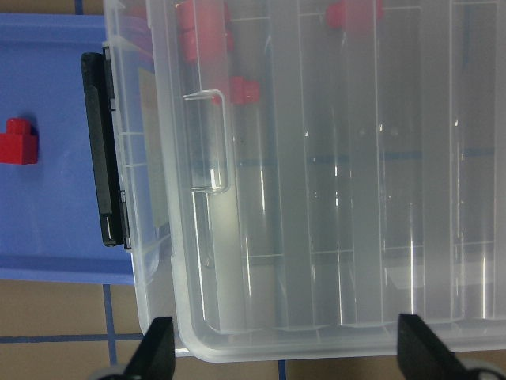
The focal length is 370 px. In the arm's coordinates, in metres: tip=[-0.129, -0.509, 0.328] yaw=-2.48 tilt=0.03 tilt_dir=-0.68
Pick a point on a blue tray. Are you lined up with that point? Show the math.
Blue tray: at (50, 227)
Where the gripper would land: (268, 213)
Gap right in the picture ≈ -0.295 m
Gap up in the picture ≈ -0.015 m
Picture right, in the arm's axes = (cos(yaw), sin(yaw)) = (cos(-2.48), sin(-2.48)) = (-0.789, -0.614)
Picture up, in the arm's axes = (-sin(yaw), cos(yaw)) = (0.614, -0.789)
Move = gap right * picture right + gap up * picture up = -0.295 * (-0.789, -0.614) + (-0.015) * (0.614, -0.789) = (0.224, 0.193) m
Goal = tip + move = (-0.129, -0.509) + (0.224, 0.193) = (0.095, -0.316) m
Length of the move = sqrt(0.224^2 + 0.193^2) = 0.296 m
Lined up (within 0.02 m)? 0.296 >= 0.02, so no
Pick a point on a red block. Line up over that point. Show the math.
Red block: at (18, 142)
Where the gripper would land: (268, 213)
Gap right in the picture ≈ -0.306 m
Gap up in the picture ≈ 0.098 m
Picture right, in the arm's axes = (cos(yaw), sin(yaw)) = (cos(-2.48), sin(-2.48)) = (-0.789, -0.614)
Picture up, in the arm's axes = (-sin(yaw), cos(yaw)) = (0.614, -0.789)
Move = gap right * picture right + gap up * picture up = -0.306 * (-0.789, -0.614) + 0.098 * (0.614, -0.789) = (0.302, 0.111) m
Goal = tip + move = (-0.129, -0.509) + (0.302, 0.111) = (0.173, -0.398) m
Length of the move = sqrt(0.302^2 + 0.111^2) = 0.322 m
Lined up before the move (within 0.02 m)? 0.322 >= 0.02, so no
